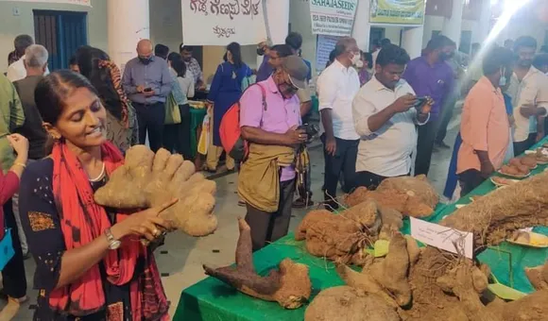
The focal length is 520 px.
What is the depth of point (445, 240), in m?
1.609
